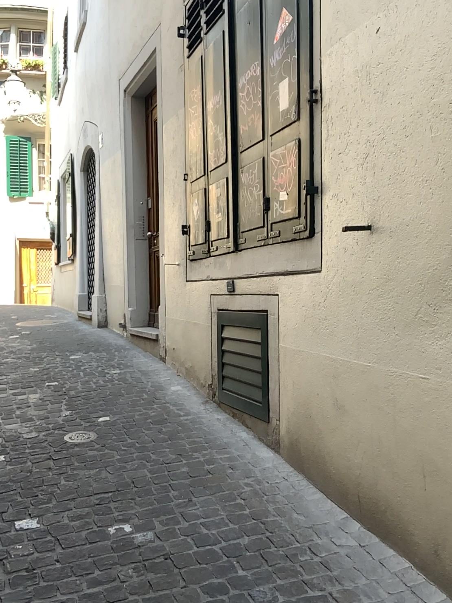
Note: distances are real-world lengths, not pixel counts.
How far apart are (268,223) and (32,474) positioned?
1801 mm

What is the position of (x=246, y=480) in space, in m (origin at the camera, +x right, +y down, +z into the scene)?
(0.10, 0.88, 3.23)

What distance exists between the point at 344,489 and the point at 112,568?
1066mm

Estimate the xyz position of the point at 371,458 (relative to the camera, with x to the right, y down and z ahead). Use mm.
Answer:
(599, 645, 2696)

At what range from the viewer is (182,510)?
2915mm

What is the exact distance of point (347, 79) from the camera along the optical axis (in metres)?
2.75

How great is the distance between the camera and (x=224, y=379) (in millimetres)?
4304

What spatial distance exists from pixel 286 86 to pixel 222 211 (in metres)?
1.12

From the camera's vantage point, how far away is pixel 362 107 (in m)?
2.63

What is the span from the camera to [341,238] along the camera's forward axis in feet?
9.37

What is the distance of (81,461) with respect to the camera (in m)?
3.49

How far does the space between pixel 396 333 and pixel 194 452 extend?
156 cm

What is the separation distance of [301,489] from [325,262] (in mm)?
1078

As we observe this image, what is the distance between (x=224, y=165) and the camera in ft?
13.8

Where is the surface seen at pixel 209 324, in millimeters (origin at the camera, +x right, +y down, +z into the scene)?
(-113, 160, 4610)

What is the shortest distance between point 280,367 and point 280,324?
9.1 inches

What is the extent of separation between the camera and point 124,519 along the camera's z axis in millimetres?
2836

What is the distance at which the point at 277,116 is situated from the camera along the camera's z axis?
346 centimetres
